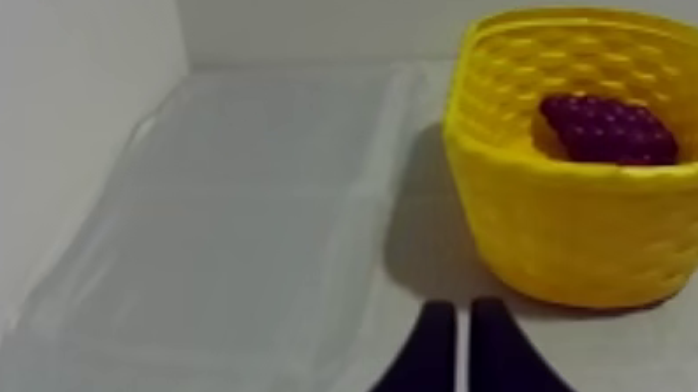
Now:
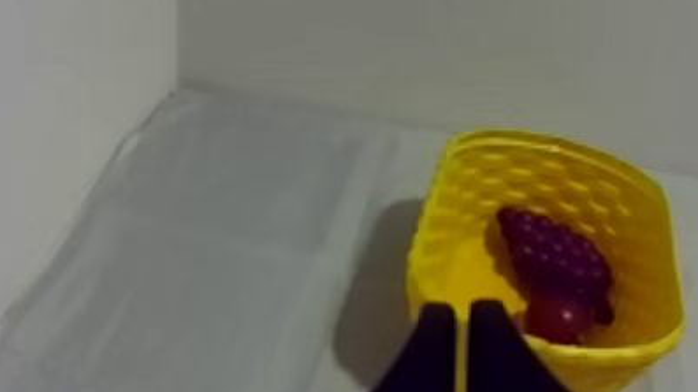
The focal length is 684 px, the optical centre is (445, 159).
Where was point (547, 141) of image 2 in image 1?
[574, 14]
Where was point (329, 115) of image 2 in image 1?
[348, 66]
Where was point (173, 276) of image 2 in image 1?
[200, 234]
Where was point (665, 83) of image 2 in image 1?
out of view
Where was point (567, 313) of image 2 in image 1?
hidden
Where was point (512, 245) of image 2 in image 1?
[561, 131]
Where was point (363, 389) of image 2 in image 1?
[423, 300]
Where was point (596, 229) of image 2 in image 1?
[648, 100]
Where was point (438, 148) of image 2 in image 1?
hidden
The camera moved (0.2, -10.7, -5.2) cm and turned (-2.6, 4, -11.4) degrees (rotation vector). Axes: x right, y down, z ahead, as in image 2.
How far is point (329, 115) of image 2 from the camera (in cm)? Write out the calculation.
Same point in image 1: (348, 66)
Lens distortion: small
With the camera's turn undone = (348, 66) rotated by (2.6, -4, 11.4) degrees = (322, 11)
Disparity in y = 11 - 115 = -104 px
Pixels from centre = 11 - 159 = -148 px
Depth = (focal length * move down - pixels from centre * move ahead) / disparity = (684 * (-10.7) - (-148) * (-5.2)) / (-104) = (-7318.8 - 769.6) / (-104) = -8088.4 / (-104) = 77.8 cm
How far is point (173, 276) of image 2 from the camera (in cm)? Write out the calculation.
Same point in image 1: (200, 234)
Lens distortion: too large to triangulate
Depth by eye: about 54.3 cm
